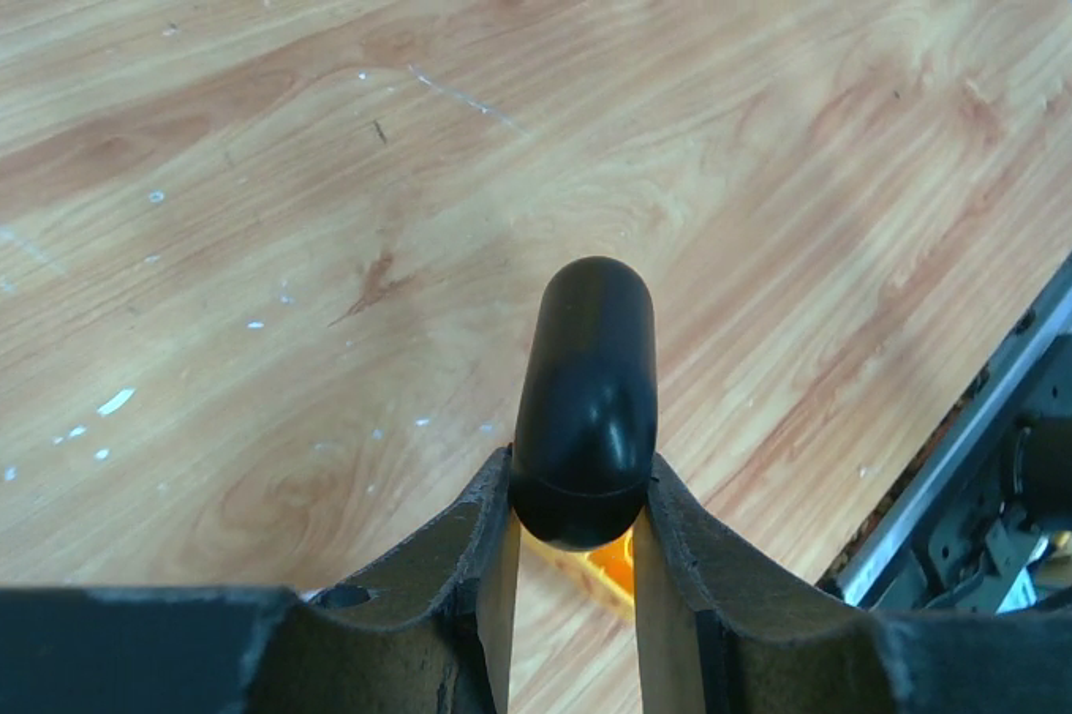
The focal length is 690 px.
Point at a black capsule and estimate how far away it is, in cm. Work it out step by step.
Location: (584, 395)
Endpoints: (521, 392), (657, 416)
Span in pixels = √((657 - 521)² + (416 - 392)²) = 138 px
Real span ≈ 2.4 cm
Distance from the camera = focal length × real span / span in pixels = 690 × 2.4 / 138 = 12.0 cm
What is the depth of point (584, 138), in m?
0.246
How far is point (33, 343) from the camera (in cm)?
16.2
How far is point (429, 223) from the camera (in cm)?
21.5
